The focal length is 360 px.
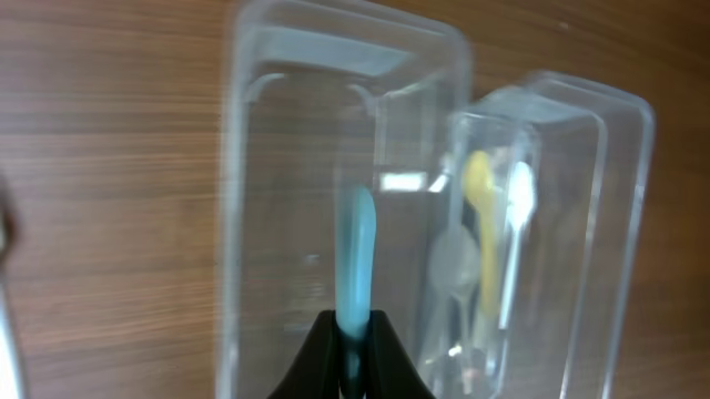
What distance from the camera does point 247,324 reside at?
27.9 cm

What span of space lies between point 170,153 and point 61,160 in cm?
6.3

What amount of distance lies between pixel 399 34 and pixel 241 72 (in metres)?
0.121

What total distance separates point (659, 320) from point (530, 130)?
344 mm

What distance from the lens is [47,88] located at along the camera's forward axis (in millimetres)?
220

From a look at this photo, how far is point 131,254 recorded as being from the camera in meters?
0.246

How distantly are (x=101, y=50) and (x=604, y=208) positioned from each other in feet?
1.626

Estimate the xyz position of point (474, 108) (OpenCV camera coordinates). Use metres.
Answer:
(0.103, -0.081, 0.312)

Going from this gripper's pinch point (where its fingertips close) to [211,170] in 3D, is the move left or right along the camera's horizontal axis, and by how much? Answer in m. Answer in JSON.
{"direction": "left", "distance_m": 0.103}

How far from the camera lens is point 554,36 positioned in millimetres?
358

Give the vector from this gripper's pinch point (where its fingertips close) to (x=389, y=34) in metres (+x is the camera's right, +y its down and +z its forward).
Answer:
(0.021, -0.128, 0.109)

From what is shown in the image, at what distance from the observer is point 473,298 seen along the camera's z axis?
346mm

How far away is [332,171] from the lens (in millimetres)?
290

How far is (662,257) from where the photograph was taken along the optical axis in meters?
0.460

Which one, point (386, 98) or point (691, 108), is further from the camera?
point (691, 108)

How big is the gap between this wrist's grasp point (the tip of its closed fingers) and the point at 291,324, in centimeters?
21.3

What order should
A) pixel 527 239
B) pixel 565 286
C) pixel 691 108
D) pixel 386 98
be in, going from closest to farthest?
pixel 386 98 → pixel 527 239 → pixel 565 286 → pixel 691 108

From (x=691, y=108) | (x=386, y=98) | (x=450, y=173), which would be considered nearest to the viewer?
(x=386, y=98)

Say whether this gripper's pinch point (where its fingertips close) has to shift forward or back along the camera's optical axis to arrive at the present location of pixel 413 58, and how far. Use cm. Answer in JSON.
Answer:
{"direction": "forward", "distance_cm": 13.7}

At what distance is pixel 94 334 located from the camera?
243 millimetres

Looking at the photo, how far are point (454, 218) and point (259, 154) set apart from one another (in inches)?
7.20

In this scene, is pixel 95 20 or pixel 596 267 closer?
pixel 95 20

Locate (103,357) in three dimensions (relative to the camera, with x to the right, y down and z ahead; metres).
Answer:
(-0.174, 0.109, 0.246)

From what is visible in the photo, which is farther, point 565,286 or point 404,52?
point 565,286

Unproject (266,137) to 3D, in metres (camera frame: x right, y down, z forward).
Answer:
(-0.066, -0.047, 0.269)

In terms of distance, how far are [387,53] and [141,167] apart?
182 millimetres

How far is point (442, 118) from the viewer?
0.319m
